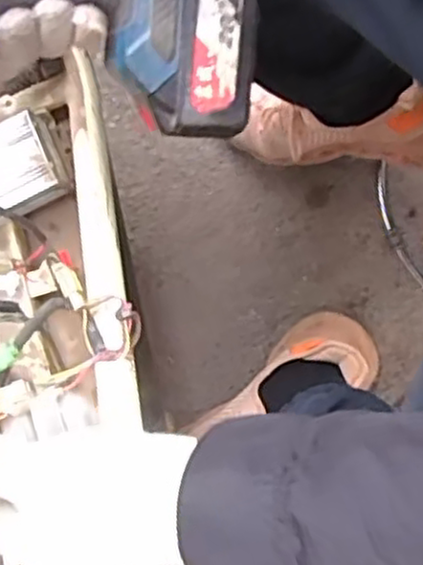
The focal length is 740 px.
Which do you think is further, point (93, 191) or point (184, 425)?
point (184, 425)

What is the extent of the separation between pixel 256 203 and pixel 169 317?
16.4 cm

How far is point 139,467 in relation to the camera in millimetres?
383

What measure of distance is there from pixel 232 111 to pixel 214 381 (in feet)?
1.445

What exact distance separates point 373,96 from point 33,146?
0.305 m

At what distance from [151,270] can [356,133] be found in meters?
0.272

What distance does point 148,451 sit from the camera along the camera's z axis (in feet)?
1.277

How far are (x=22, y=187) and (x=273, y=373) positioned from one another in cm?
30.7

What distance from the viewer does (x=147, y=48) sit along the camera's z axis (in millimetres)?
404

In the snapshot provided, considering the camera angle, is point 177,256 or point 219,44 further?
point 177,256

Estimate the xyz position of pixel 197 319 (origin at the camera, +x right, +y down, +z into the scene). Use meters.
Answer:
(-0.015, 0.040, 0.826)

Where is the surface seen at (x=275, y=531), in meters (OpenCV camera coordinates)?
(0.026, 0.101, 0.314)

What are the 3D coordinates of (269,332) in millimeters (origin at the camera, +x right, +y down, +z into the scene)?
(64, 54, 827)

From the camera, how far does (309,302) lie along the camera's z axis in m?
0.839

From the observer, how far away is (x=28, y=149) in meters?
0.599

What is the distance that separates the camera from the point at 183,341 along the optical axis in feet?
2.679

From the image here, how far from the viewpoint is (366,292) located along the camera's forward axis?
0.839 m

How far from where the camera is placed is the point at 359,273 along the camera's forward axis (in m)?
0.841

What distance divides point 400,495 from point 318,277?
547mm

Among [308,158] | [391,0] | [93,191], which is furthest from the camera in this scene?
[308,158]

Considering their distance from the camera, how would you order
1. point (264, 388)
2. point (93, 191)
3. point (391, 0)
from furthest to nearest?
point (264, 388), point (93, 191), point (391, 0)

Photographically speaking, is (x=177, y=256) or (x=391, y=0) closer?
(x=391, y=0)

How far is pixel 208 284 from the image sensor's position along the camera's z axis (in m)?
0.838
